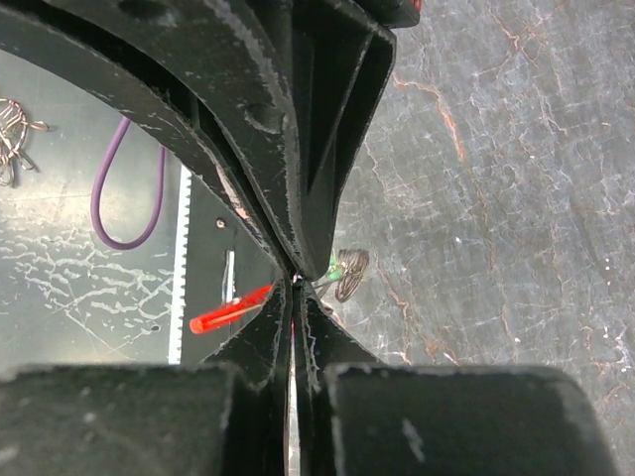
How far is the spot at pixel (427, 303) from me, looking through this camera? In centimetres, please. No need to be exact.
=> 42 centimetres
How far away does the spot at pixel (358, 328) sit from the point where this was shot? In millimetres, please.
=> 423 millimetres
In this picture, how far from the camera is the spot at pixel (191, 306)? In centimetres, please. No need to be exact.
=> 45 centimetres
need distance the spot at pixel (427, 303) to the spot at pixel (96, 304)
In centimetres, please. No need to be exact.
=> 35 centimetres
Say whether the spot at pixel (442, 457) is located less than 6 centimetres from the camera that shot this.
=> yes
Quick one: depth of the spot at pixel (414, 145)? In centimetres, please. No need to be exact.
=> 44 centimetres
